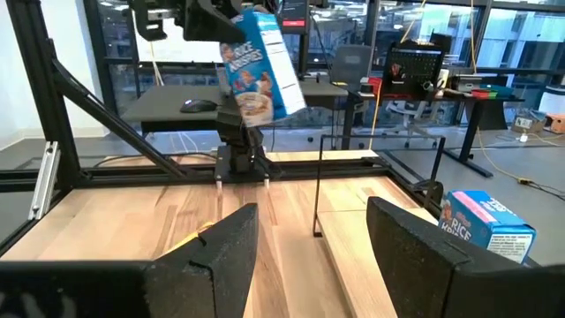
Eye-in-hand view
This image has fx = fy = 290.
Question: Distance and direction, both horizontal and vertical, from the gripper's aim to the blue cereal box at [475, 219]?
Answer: 16.5 centimeters right, then 9.2 centimeters down

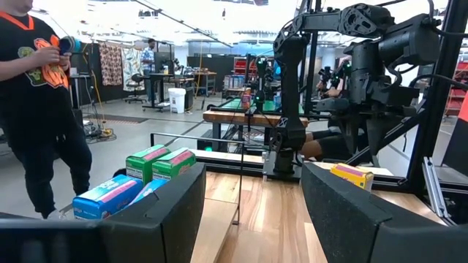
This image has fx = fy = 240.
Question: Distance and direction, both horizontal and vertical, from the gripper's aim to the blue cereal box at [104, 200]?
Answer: 15.5 centimeters left, then 10.4 centimeters down

